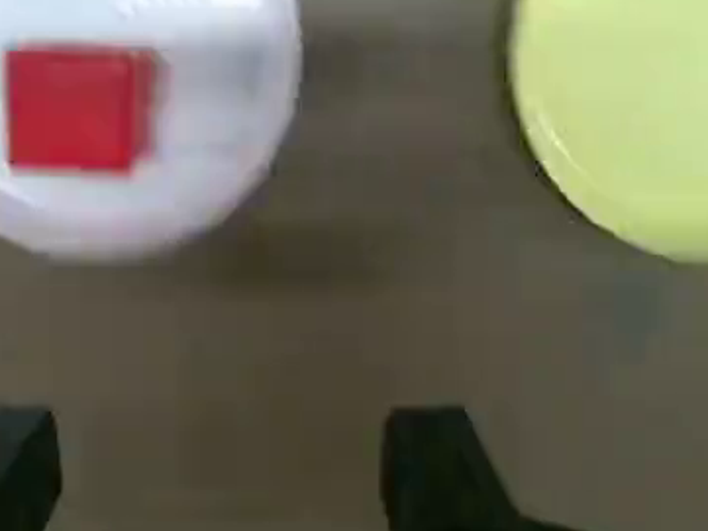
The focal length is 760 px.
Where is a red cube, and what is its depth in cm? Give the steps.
Location: (79, 98)
Endpoints: (7, 105), (149, 112)
Size in pixels = sqrt((149 - 7)^2 + (112 - 105)^2) = 142 px
Physical size: about 5.5 cm
Depth = focal length * physical size / size in pixels = 760 * 5.5 / 142 = 29.4 cm
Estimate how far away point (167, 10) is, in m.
0.326
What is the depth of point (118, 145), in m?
0.293
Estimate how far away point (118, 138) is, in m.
0.292
